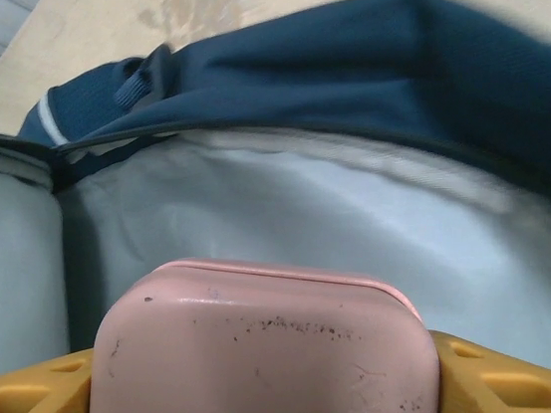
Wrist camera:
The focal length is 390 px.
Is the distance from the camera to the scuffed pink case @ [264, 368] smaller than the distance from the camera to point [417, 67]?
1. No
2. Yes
2.
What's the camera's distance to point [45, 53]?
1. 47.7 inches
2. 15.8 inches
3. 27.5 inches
2.
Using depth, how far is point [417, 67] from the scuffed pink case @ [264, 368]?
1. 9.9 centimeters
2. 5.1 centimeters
1.
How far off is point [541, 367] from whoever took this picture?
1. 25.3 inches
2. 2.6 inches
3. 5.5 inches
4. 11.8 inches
2.
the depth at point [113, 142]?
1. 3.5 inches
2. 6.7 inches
2.
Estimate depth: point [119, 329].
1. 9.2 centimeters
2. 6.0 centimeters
2.
